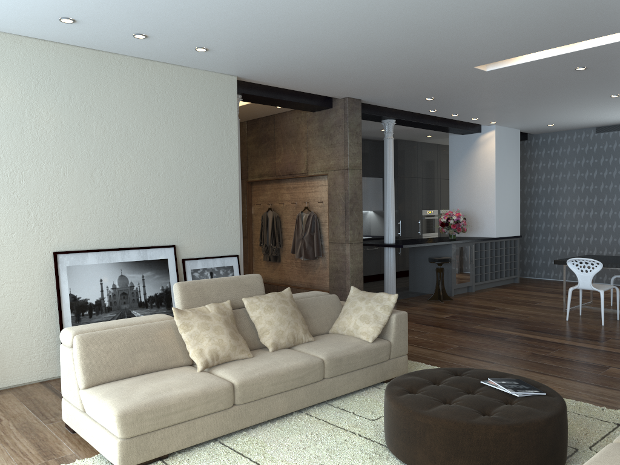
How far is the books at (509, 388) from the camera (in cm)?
327.1
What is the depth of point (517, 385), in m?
3.254
